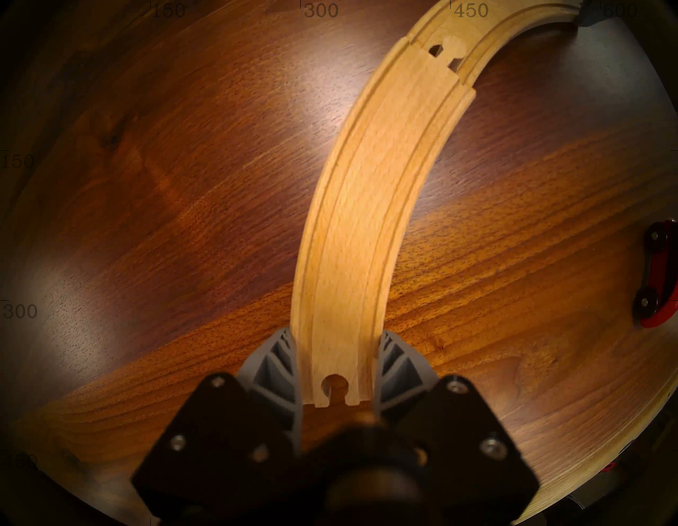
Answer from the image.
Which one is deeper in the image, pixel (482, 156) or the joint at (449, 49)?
Pixel (482, 156).
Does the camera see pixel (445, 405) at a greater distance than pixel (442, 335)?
No.
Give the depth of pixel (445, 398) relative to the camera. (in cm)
7.1 centimetres.
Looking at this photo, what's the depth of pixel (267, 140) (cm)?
12.6 centimetres.
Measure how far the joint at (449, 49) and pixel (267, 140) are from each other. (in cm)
9.7 centimetres.
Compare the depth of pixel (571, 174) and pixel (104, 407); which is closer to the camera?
Pixel (571, 174).
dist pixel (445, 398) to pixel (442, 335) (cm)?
6.5 centimetres.
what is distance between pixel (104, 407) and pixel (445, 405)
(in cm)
22.8 centimetres.
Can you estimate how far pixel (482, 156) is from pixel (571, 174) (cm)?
5.5 centimetres.
